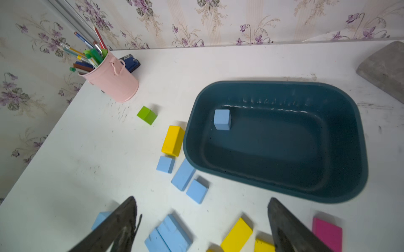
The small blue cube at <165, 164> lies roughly 22.2 cm from the fingertips.
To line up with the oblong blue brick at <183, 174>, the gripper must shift left.
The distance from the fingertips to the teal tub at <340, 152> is 23.1 cm.
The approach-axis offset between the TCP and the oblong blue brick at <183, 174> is 14.7 cm.
